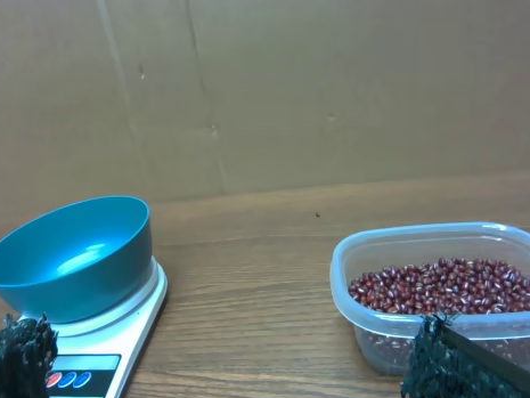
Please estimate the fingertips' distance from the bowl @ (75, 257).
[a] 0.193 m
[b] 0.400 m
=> [b] 0.400 m
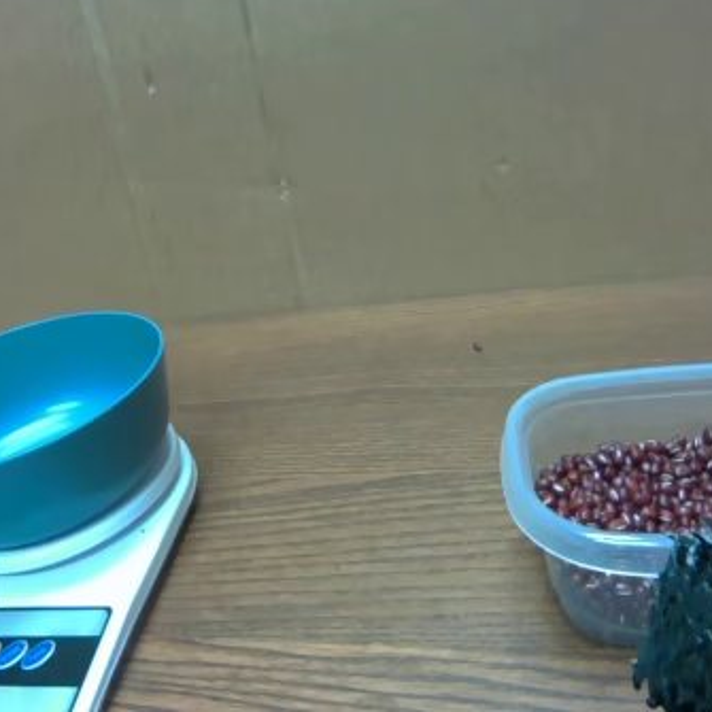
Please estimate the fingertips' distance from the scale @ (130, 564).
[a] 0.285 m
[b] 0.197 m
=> [a] 0.285 m
